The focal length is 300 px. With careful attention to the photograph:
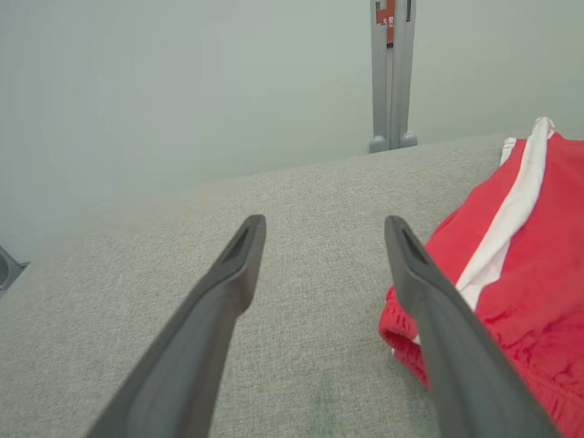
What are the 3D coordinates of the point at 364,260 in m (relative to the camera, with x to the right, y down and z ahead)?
(0.057, 0.032, 0.230)

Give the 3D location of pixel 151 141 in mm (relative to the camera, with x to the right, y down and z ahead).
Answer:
(-296, -166, 645)

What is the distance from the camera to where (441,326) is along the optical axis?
65mm

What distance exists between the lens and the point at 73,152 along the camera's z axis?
648 millimetres

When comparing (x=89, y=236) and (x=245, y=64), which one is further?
(x=245, y=64)

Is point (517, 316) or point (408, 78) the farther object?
point (408, 78)

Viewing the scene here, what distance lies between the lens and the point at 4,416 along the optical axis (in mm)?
198

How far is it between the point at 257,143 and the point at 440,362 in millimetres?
641

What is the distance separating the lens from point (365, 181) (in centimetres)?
31.6

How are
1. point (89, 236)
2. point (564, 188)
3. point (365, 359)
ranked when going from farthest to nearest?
point (89, 236), point (564, 188), point (365, 359)

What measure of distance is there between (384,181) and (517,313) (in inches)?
7.77

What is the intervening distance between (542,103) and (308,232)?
724 mm

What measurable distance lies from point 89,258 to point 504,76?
2.589ft

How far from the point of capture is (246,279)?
0.278 feet

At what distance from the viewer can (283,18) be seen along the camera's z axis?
1.694ft

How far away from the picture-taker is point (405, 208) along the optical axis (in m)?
0.267

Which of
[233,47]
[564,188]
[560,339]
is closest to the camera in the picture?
[560,339]

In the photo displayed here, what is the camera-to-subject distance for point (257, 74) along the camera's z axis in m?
0.574

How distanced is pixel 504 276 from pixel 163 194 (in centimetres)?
36.4

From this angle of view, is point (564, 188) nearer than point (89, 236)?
Yes

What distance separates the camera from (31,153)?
2.103 feet

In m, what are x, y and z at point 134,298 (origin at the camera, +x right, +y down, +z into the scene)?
(-0.126, 0.064, 0.249)

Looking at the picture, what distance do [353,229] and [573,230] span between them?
15.5 cm
